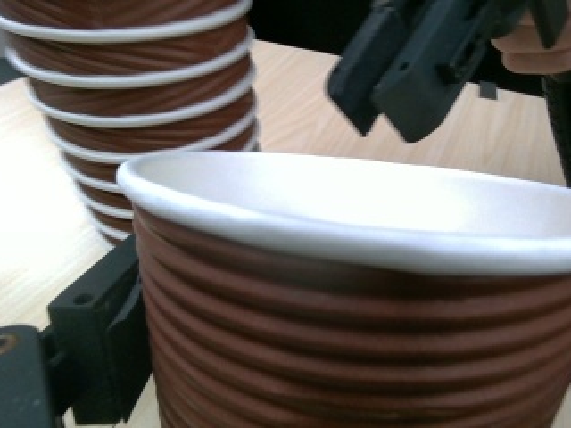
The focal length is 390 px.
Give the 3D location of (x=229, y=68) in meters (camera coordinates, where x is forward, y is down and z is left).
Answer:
(0.149, -0.055, 0.021)

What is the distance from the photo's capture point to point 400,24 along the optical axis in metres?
0.149

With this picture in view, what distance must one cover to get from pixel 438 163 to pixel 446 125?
7.7 centimetres

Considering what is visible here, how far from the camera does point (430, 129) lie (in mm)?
122

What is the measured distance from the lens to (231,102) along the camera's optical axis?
0.156 m

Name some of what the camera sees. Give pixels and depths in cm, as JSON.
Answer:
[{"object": "cup", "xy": [377, 295], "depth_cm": 3.9}]

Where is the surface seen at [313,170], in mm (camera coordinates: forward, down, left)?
(109, -12, -8)

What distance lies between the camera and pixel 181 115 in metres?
0.141

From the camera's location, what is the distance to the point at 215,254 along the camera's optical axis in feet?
0.140

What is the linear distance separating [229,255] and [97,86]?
11.2 cm

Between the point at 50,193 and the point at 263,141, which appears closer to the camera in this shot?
the point at 50,193

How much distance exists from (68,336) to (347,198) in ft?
0.245

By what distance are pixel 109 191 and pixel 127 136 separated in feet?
0.104

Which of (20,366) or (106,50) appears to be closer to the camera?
(20,366)

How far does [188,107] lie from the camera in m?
0.142

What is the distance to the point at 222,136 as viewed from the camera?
0.520ft

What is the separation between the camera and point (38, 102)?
0.146m

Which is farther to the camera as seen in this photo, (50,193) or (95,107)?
(50,193)
